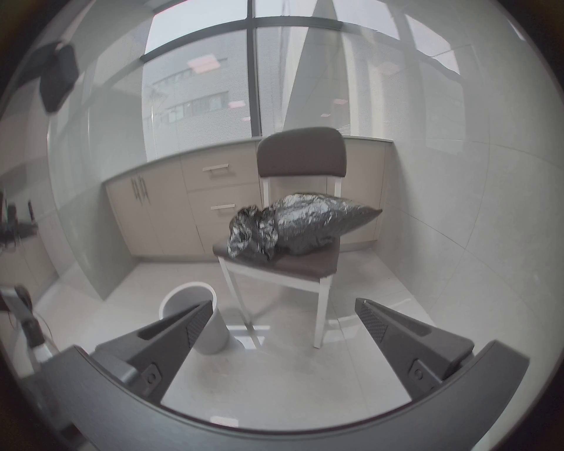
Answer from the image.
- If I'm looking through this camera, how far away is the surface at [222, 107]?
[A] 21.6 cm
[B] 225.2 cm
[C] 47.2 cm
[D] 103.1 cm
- D
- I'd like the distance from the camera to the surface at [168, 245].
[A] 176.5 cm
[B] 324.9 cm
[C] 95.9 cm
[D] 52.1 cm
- C
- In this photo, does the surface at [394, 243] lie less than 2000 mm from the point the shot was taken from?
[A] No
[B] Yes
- B
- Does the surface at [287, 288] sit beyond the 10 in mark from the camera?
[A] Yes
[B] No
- A
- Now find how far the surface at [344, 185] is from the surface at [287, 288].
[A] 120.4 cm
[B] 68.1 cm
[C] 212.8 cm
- B
